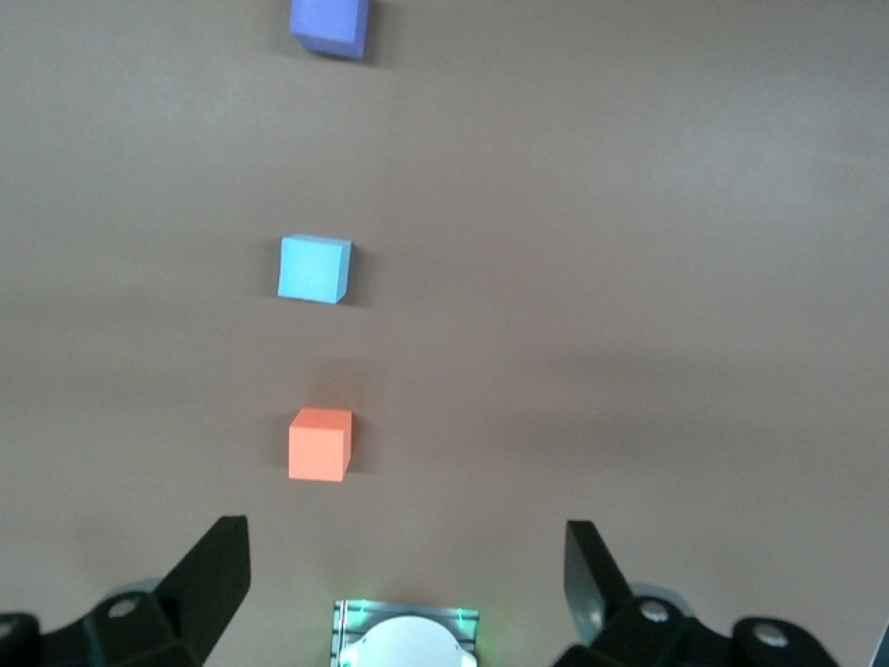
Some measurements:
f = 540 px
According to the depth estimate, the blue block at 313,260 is 54.4 centimetres from the camera.
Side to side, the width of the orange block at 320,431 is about 6.8 centimetres.
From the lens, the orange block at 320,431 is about 59.7 centimetres away.
